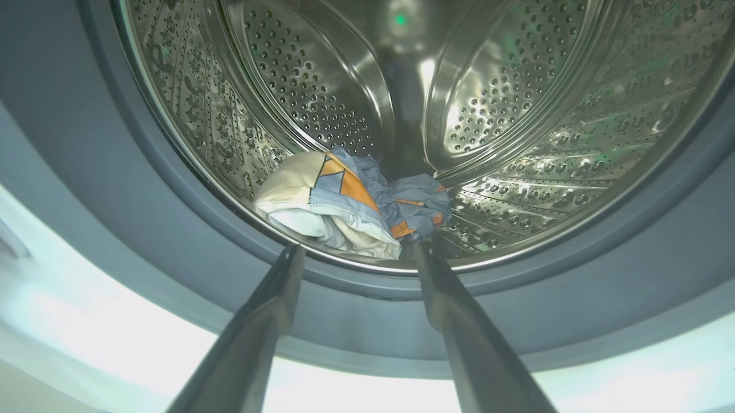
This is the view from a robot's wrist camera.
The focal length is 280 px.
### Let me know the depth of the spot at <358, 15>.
0.311 m from the camera.

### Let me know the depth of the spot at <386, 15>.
0.311 m from the camera.

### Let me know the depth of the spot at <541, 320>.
0.151 m from the camera.

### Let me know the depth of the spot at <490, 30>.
0.298 m from the camera.

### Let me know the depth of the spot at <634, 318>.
0.122 m from the camera.

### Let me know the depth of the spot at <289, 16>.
0.302 m from the camera.

